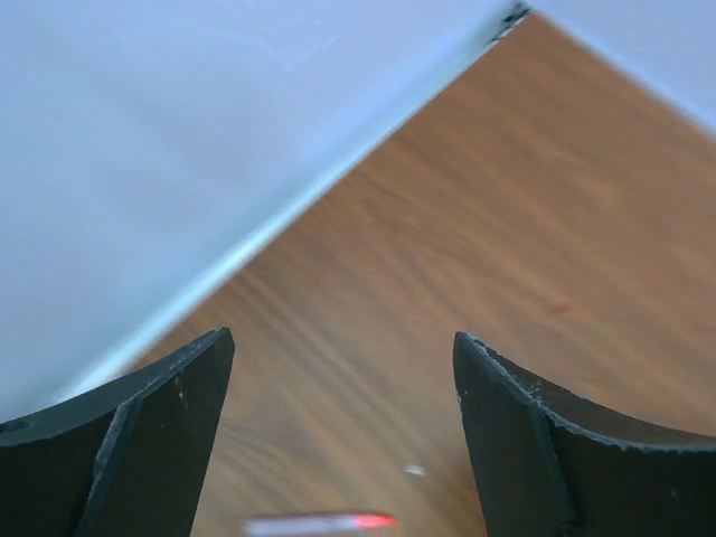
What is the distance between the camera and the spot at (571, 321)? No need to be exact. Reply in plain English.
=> The scene depth at the spot at (571, 321) is 39cm.
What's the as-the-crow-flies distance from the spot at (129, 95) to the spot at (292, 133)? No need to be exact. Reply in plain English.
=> The spot at (292, 133) lies at a distance from the spot at (129, 95) of about 16cm.
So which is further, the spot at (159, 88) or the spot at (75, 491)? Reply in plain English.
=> Between the spot at (159, 88) and the spot at (75, 491), the one lying at greater depth is the spot at (159, 88).
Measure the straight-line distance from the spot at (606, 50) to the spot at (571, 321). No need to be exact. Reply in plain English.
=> Straight-line distance, the spot at (606, 50) to the spot at (571, 321): 34cm.
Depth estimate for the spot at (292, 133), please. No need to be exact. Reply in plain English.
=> From the viewpoint of this photo, the spot at (292, 133) is 37cm away.
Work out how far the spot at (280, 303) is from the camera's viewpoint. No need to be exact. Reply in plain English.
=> The scene depth at the spot at (280, 303) is 37cm.
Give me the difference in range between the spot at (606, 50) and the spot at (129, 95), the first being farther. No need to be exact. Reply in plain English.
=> In this image, the spot at (606, 50) is behind the spot at (129, 95) by roughly 28cm.
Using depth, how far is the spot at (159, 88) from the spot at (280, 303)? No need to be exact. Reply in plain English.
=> The vector from the spot at (159, 88) to the spot at (280, 303) has a length of 19cm.
